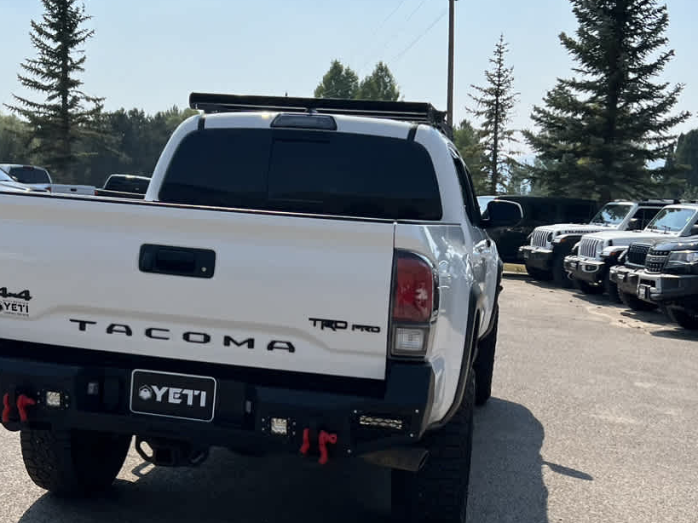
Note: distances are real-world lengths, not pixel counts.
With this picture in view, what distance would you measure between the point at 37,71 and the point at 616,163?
3921 centimetres

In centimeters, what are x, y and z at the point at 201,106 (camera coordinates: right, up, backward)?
(-92, 97, -643)

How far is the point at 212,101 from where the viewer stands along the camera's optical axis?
6386mm

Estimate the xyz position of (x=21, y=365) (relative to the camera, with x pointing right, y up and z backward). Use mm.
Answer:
(-1281, -408, -3948)

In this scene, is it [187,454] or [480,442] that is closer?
[187,454]

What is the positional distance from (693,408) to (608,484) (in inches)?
112

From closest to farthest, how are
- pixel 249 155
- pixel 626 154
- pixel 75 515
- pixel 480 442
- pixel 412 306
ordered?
pixel 412 306 < pixel 75 515 < pixel 249 155 < pixel 480 442 < pixel 626 154

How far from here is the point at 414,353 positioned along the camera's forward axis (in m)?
3.80

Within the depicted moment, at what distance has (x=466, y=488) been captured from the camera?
4498 millimetres

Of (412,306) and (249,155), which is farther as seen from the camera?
(249,155)

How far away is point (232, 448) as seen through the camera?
386 cm

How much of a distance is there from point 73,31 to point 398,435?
213 feet

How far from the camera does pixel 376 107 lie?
637 cm

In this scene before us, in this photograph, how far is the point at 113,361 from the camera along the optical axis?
13.2 feet

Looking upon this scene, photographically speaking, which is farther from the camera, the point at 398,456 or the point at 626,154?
the point at 626,154

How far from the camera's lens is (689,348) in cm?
1275

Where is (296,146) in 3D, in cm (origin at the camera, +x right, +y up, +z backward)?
(-29, 62, -563)

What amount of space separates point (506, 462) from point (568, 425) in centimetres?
138

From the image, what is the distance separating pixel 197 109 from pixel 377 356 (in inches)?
127

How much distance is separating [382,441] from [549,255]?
1922 cm

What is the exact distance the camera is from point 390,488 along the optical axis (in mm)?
5436

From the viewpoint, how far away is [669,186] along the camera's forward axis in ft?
140

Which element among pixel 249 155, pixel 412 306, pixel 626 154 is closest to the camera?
pixel 412 306
